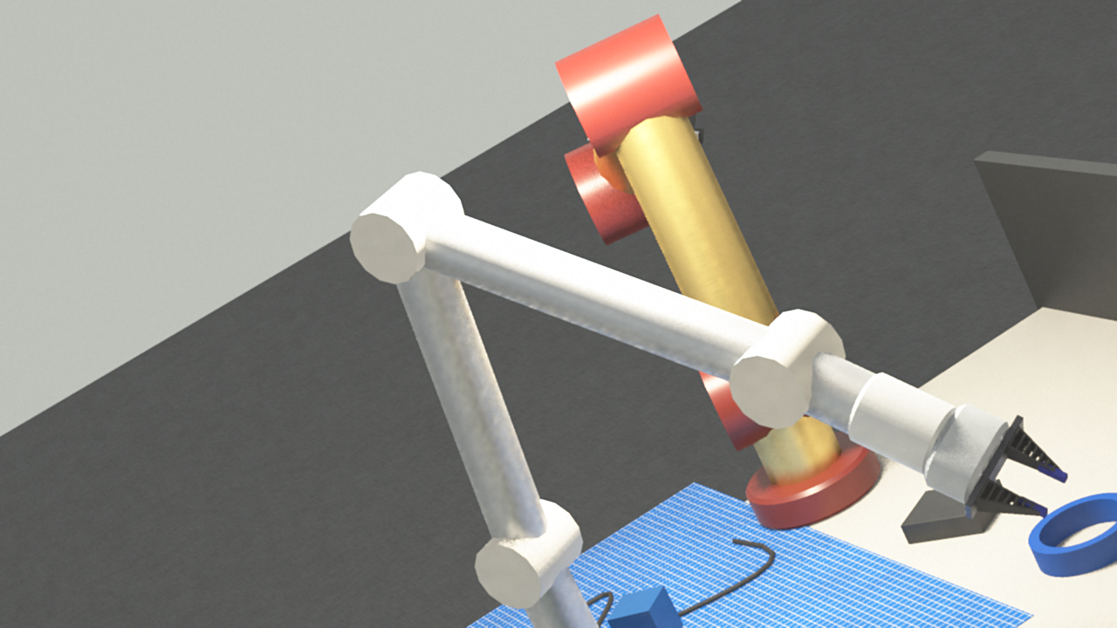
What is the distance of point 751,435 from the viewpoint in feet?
9.230

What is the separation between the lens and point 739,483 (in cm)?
465.7

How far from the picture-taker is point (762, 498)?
9.316 ft

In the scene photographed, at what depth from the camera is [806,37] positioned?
6967 mm

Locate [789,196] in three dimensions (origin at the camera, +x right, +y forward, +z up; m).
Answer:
(0.464, 5.902, 0.236)

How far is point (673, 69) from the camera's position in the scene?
2732mm

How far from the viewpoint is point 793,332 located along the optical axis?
2337 millimetres

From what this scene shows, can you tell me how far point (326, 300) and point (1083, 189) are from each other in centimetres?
401.8

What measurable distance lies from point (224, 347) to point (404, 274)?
4.358m

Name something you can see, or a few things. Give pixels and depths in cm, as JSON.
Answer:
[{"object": "box", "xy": [942, 519], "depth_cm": 265.2}]

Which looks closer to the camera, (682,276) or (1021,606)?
(1021,606)

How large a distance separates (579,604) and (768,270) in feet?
9.791

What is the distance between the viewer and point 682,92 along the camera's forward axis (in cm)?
274.1

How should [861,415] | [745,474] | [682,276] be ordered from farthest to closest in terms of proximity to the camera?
1. [745,474]
2. [682,276]
3. [861,415]

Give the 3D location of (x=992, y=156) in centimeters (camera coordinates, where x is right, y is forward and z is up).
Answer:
(44.5, 300.8, 16.1)

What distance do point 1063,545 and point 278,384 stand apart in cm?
389.5

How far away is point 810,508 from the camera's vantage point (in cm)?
281.2

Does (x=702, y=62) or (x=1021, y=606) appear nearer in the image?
(x=1021, y=606)
